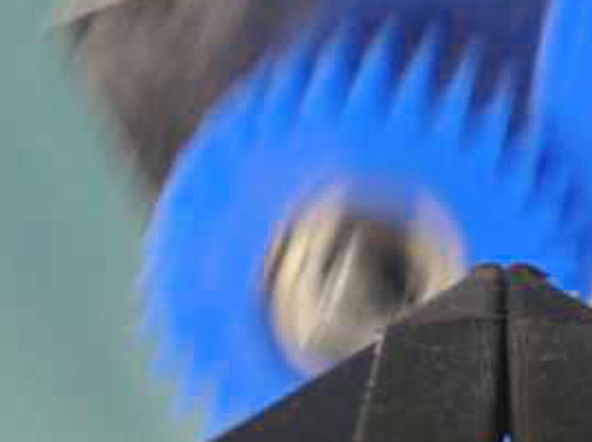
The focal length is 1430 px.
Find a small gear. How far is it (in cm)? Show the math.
Location: (346, 183)
Endpoints: (141, 285), (525, 131)
Apparent span = √((525 − 141)² + (285 − 131)²) = 414 px
Physical span ≈ 6.1 cm
Depth = focal length × physical span ÷ apparent span = 1430 × 6.1 ÷ 414 = 21.1 cm
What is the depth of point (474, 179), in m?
0.197
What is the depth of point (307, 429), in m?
0.104
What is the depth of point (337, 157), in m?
0.197
